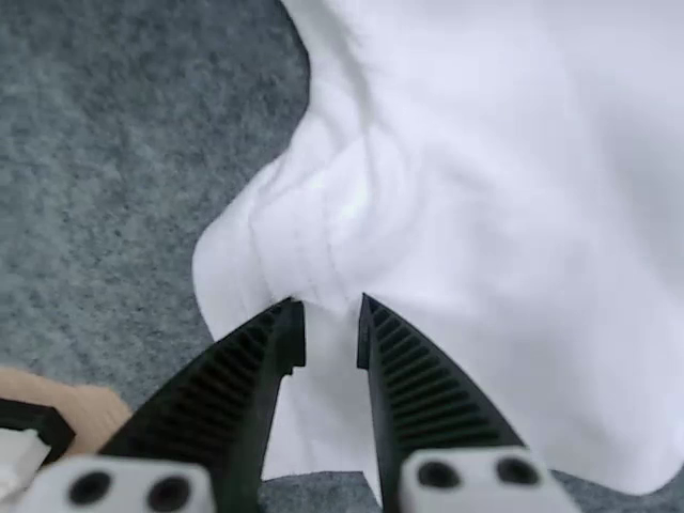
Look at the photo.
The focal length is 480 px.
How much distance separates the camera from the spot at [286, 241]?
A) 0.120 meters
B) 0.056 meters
A
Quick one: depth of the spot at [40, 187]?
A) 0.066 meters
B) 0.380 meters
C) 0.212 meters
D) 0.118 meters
D
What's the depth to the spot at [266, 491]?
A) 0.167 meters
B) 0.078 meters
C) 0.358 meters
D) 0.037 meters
A
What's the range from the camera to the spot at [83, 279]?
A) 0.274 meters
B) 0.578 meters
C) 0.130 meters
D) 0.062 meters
C
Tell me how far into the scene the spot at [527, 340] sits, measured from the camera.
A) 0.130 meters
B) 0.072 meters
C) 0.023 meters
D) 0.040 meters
A
